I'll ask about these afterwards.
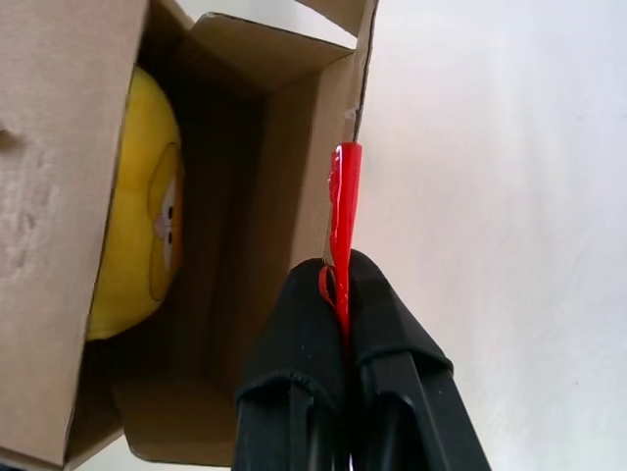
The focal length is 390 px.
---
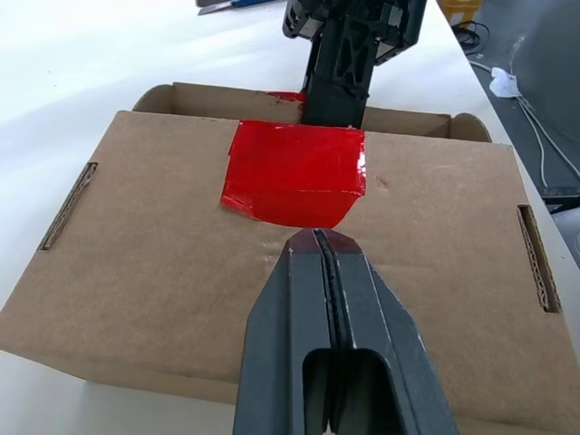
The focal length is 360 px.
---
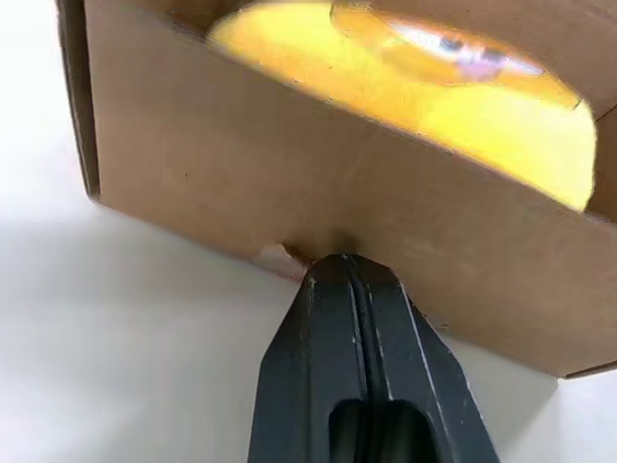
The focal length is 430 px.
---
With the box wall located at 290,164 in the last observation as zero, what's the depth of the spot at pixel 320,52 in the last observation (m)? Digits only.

0.024

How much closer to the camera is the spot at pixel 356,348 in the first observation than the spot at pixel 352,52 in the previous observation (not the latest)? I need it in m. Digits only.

0.102

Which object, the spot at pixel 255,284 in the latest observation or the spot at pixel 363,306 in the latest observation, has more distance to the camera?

spot at pixel 255,284 in the latest observation

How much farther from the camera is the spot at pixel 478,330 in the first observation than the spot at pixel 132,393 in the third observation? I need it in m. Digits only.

0.100

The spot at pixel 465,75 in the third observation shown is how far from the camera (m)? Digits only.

0.100

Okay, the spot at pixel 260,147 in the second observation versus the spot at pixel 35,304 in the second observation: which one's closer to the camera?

spot at pixel 35,304 in the second observation

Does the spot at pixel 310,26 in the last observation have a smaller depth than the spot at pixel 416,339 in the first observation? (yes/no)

No.

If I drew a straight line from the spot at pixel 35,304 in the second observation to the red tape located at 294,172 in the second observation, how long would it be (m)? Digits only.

0.087

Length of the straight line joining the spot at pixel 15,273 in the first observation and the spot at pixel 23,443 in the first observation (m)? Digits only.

0.038

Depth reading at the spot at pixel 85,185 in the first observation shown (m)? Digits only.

0.088

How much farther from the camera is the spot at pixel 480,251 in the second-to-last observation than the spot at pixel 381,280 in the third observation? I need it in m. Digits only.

0.034

